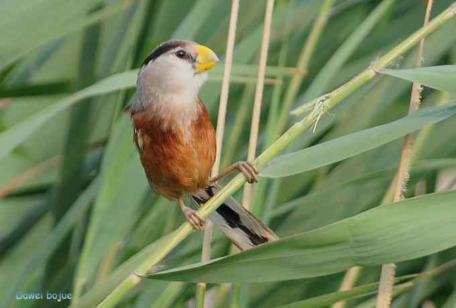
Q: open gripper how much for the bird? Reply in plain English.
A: Something like 4.7 centimeters.
